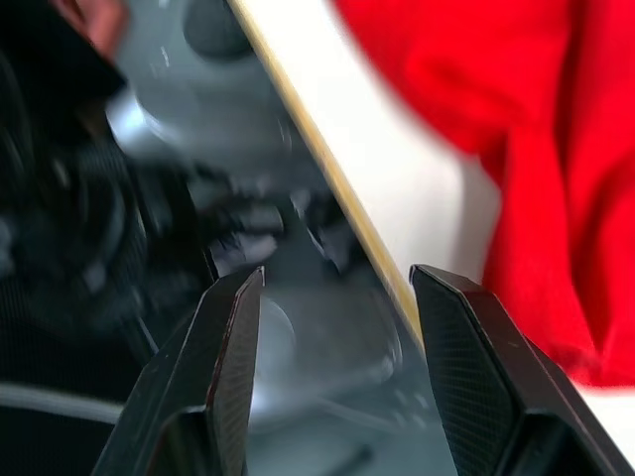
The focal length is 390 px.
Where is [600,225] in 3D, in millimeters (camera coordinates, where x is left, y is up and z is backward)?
(-79, 3, -107)

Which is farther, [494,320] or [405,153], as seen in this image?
[405,153]

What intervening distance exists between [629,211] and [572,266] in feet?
0.065

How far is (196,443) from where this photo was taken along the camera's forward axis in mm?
58

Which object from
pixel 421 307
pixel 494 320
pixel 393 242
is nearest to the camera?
pixel 494 320

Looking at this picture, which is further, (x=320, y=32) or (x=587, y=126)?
(x=320, y=32)

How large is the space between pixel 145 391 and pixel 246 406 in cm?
2.3

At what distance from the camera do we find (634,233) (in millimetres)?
101

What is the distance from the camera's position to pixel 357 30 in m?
0.164

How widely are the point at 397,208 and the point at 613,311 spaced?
69 millimetres

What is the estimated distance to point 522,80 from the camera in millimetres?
127

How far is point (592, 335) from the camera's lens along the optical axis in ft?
0.328

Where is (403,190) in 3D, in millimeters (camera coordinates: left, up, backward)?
(-31, 16, -140)

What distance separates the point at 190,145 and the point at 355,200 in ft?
0.838

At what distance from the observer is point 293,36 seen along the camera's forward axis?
0.590ft

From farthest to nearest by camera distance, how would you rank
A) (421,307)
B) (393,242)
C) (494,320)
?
(393,242)
(421,307)
(494,320)

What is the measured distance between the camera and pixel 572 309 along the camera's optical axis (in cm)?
10.1

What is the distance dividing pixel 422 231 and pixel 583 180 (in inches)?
1.92

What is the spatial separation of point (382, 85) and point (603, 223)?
0.302 feet

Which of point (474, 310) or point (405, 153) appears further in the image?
point (405, 153)

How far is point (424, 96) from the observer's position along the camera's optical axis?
141 mm

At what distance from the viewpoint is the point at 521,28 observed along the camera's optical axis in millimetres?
133

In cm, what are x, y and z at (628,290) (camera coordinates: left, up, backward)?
(-7.9, -1.4, -9.7)
